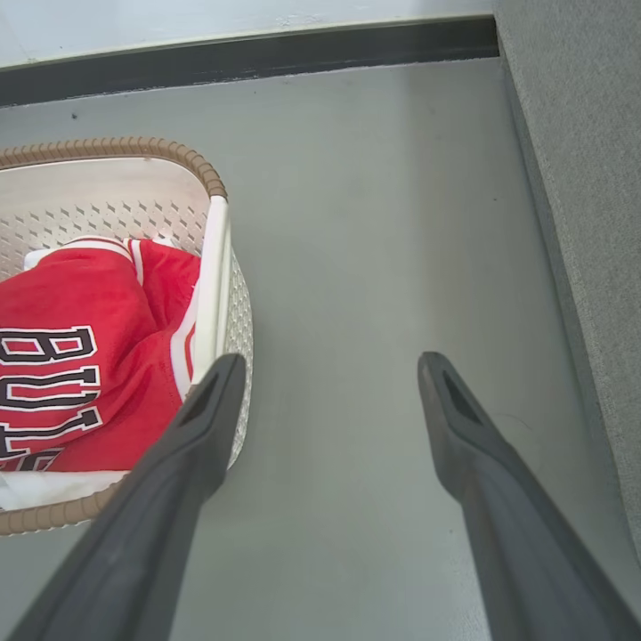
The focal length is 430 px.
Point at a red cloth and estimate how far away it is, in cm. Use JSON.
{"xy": [64, 399], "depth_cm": 25.1}
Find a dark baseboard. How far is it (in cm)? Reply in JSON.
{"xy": [459, 38], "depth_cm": 45.1}
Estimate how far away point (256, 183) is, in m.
0.434
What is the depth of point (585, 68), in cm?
21.1
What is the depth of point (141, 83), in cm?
49.6
